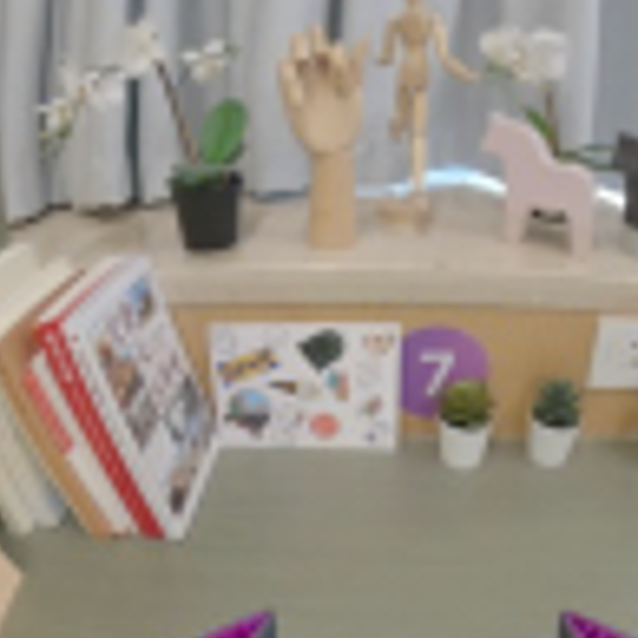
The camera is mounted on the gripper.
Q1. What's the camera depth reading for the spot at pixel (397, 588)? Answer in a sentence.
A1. The photo places the spot at pixel (397, 588) at a depth of 0.468 m.

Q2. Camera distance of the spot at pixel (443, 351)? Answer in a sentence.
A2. The camera is separated from the spot at pixel (443, 351) by 0.622 m.

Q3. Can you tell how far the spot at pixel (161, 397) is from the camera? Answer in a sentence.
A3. The camera sees the spot at pixel (161, 397) at a depth of 0.565 m.

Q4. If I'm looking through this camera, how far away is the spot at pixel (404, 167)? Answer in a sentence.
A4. The photo places the spot at pixel (404, 167) at a depth of 0.892 m.

